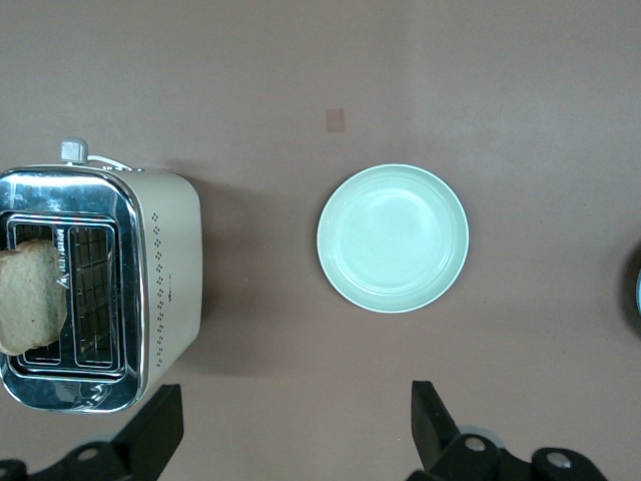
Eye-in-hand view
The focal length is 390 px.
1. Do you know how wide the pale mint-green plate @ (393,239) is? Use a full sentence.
In reality, the pale mint-green plate @ (393,239) is 0.200m wide.
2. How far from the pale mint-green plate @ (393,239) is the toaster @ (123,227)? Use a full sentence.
The distance from the toaster @ (123,227) to the pale mint-green plate @ (393,239) is 0.327m.
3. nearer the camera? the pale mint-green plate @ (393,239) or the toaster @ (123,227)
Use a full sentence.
Looking at the pale mint-green plate @ (393,239) and the toaster @ (123,227), the camera sits closer to the toaster.
